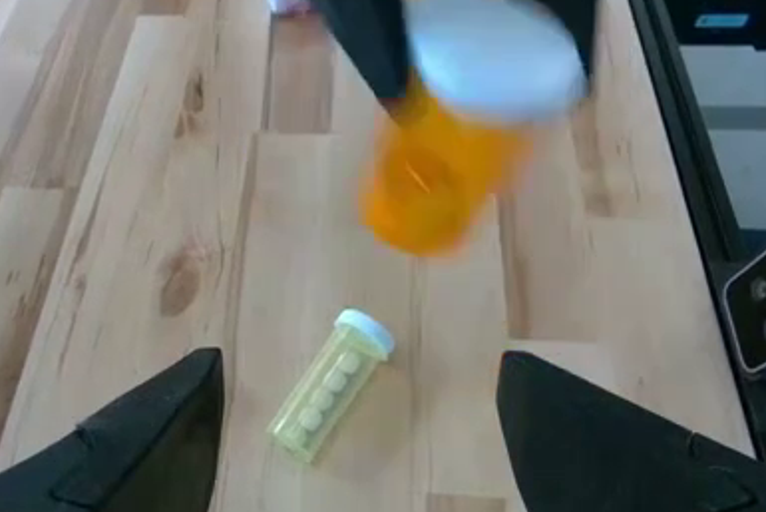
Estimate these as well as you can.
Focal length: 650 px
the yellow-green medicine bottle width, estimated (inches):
0.9
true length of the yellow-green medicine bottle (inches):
2.6
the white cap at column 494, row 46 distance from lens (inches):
6.1
